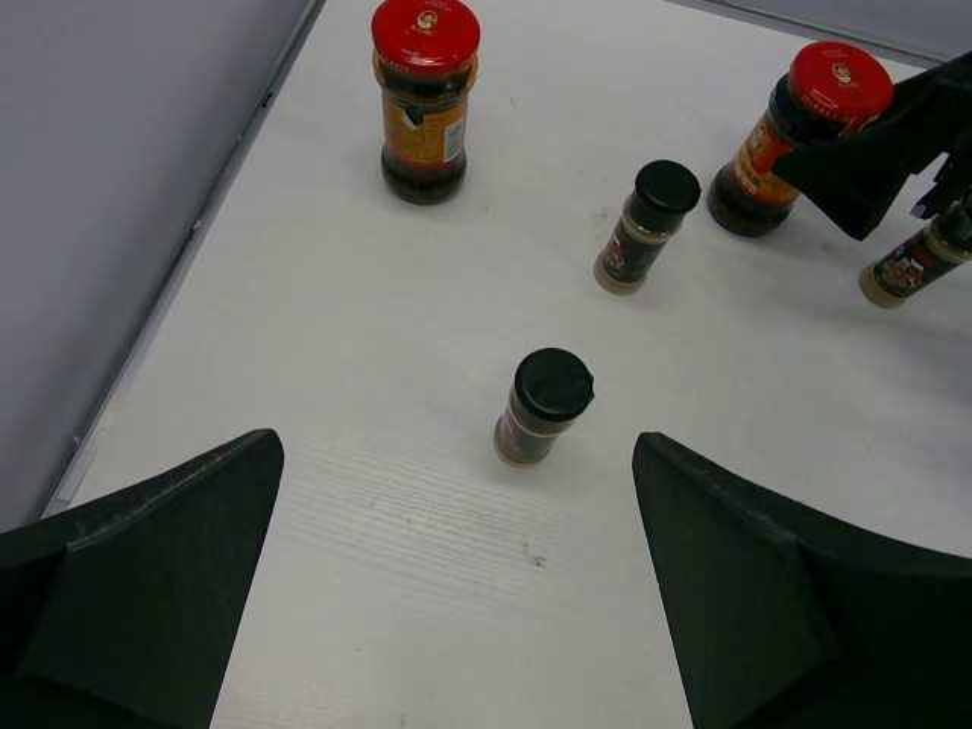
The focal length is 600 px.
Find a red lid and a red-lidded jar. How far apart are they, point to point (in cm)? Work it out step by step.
Red lid: pixel (422, 37), depth: about 35.0 cm
Red-lidded jar: pixel (836, 90), depth: about 36.6 cm
Offset in the image plane: about 25.7 cm
Depth offset = 36.6 - 35.0 = 1.6 cm
Straight-line distance = sqrt(offset in the image plane^2 + depth offset^2) = sqrt(25.7^2 + 1.6^2) = 25.7 cm
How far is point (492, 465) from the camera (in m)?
0.39
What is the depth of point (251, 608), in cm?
34.6
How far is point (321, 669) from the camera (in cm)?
33.7
